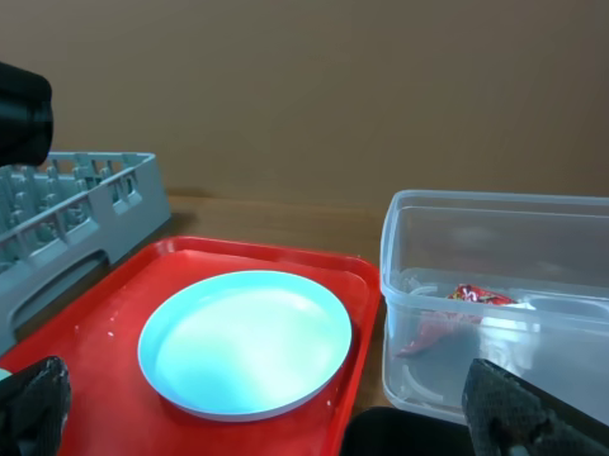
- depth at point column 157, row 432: 28.7 cm
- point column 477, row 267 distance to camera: 42.6 cm
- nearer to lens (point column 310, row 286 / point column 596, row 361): point column 596, row 361
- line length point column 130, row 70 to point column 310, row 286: 48.4 cm
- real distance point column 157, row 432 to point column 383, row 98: 47.3 cm
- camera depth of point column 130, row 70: 64.2 cm
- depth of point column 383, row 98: 56.2 cm
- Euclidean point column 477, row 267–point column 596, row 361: 18.7 cm
